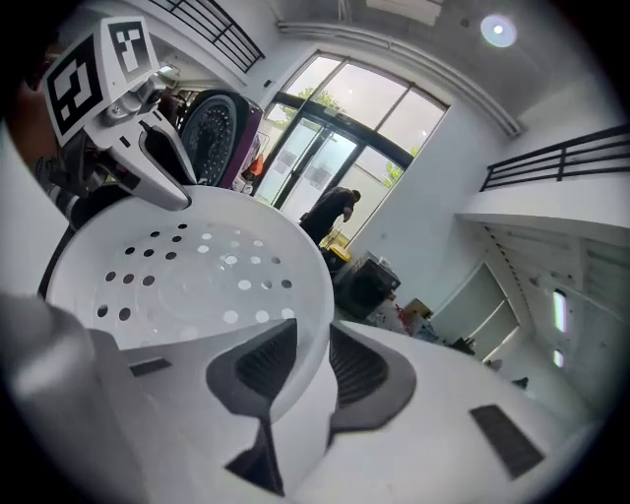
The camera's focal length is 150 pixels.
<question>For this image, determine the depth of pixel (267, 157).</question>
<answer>approximately 2.943 m</answer>
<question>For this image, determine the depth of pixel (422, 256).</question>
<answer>approximately 2.288 m</answer>
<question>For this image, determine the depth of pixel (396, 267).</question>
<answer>approximately 2.462 m</answer>
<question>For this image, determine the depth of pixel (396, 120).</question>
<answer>approximately 2.138 m</answer>
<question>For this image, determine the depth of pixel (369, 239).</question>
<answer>approximately 2.523 m</answer>
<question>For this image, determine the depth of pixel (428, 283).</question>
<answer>approximately 2.332 m</answer>
